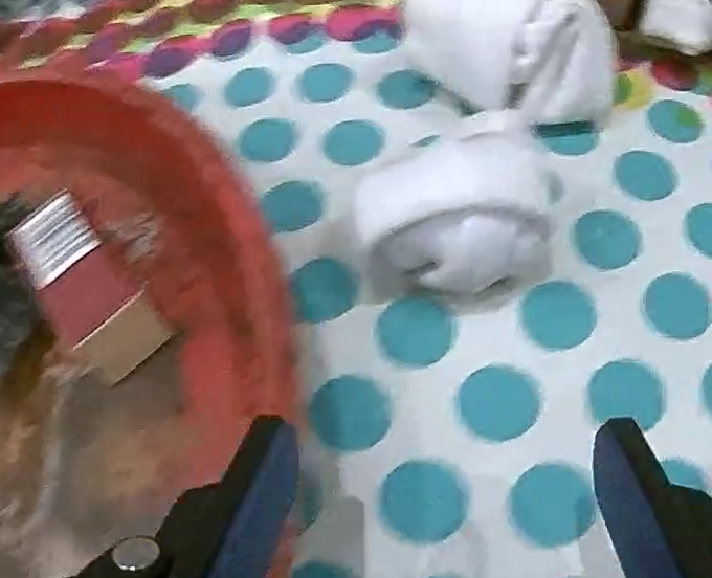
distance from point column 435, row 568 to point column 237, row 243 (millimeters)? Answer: approx. 105 millimeters
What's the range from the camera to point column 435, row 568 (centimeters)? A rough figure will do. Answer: approx. 16 centimeters
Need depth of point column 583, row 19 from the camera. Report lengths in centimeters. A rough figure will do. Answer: approx. 20 centimeters
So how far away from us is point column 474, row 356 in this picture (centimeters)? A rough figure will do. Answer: approx. 19 centimeters
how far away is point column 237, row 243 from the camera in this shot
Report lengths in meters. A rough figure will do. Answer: approx. 0.18 meters
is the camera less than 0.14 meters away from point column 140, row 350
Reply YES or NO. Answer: NO
